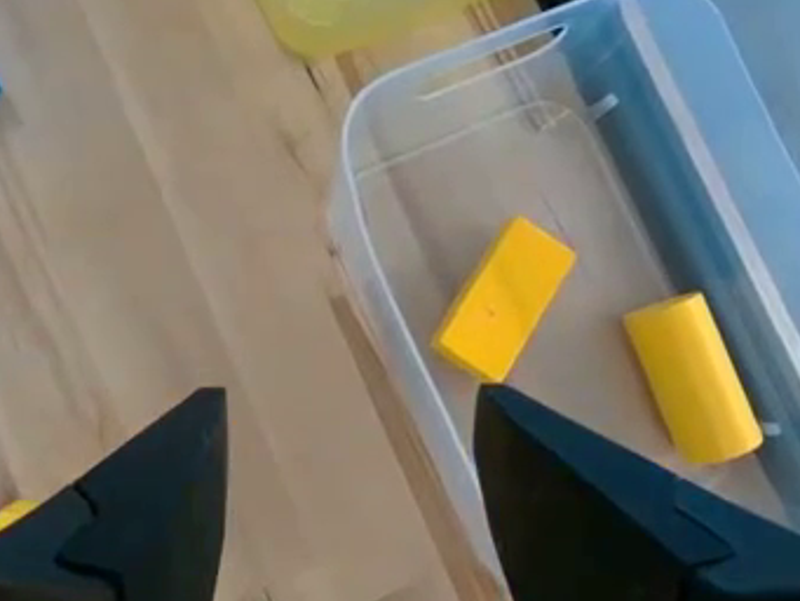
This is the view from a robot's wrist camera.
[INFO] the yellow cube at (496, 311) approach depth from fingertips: 17.5 cm
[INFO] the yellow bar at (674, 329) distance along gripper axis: 17.2 cm
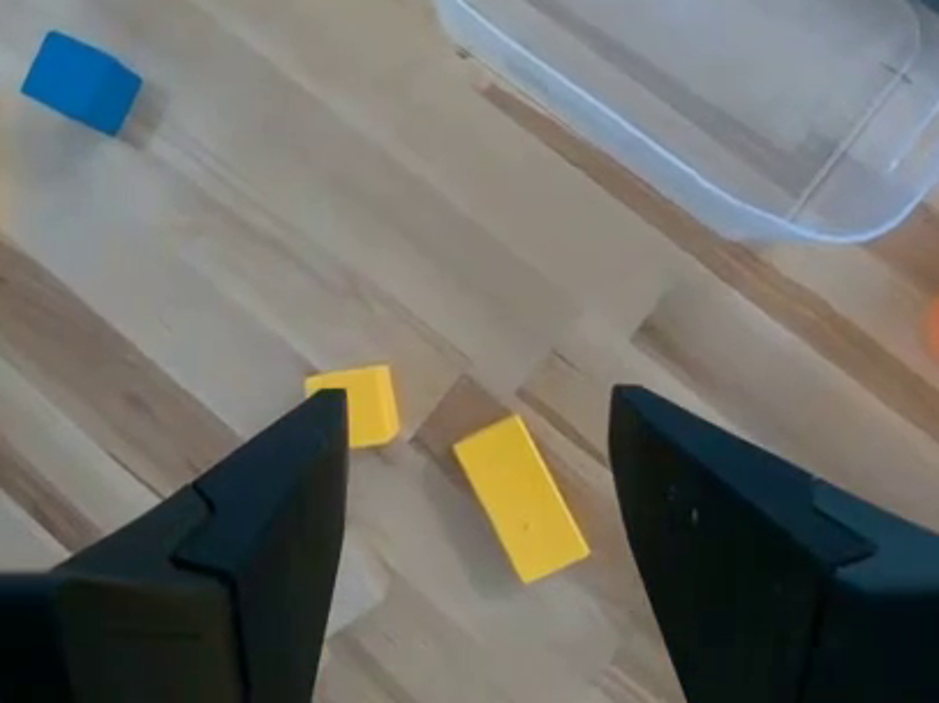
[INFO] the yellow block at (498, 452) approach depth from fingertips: 15.9 cm
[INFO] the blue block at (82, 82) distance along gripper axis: 22.6 cm
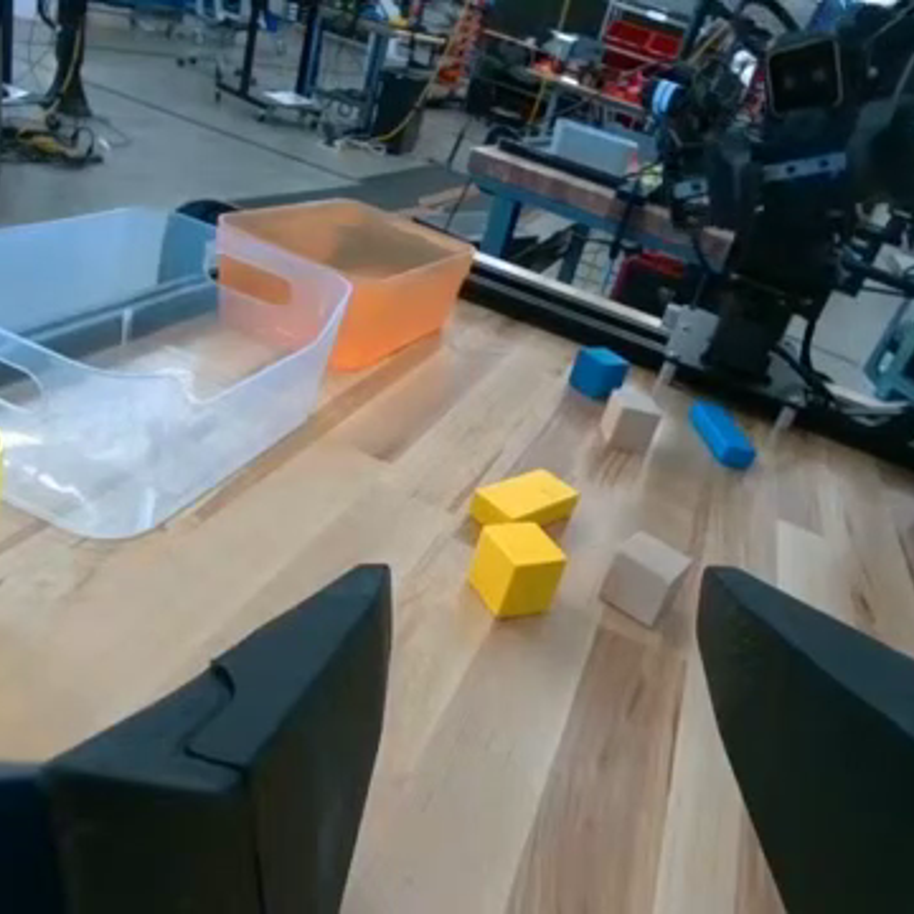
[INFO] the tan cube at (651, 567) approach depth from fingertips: 25.1 cm
